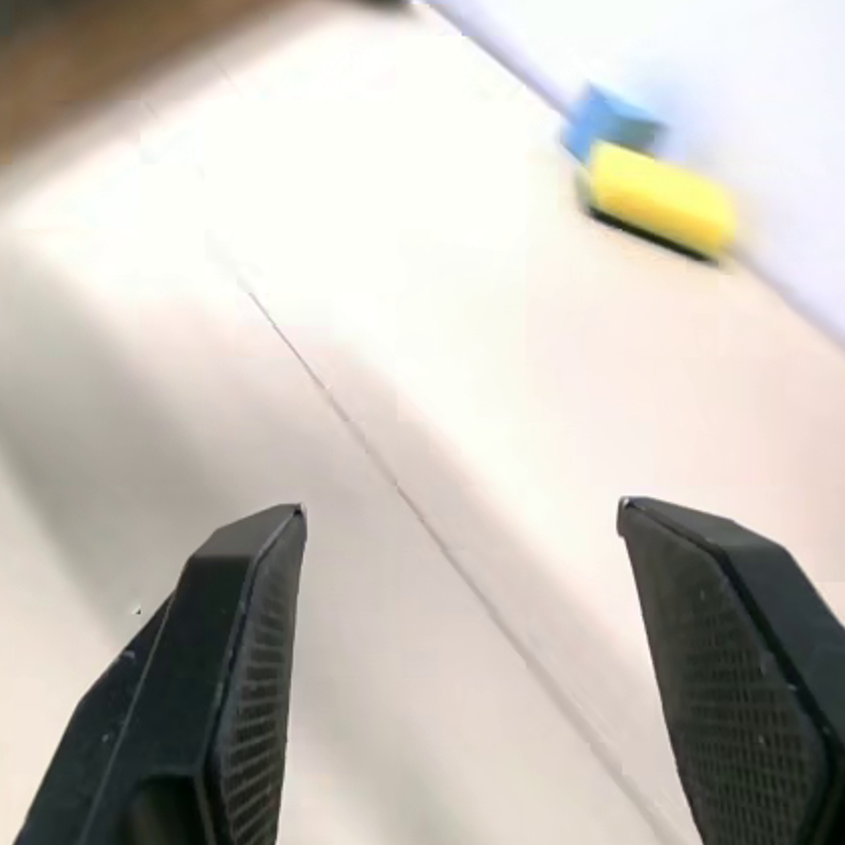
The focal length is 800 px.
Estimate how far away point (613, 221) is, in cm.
51.8
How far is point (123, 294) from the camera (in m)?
0.315
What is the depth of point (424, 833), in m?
0.212
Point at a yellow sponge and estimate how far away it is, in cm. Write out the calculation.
Position in the image: (641, 191)
Edges: (586, 168), (735, 229)
Size in pixels = √((735 - 586)² + (229 - 168)²) = 161 px
True size ≈ 10.8 cm
Depth = focal length · true size / size in pixels = 800 · 10.8 / 161 = 53.7 cm
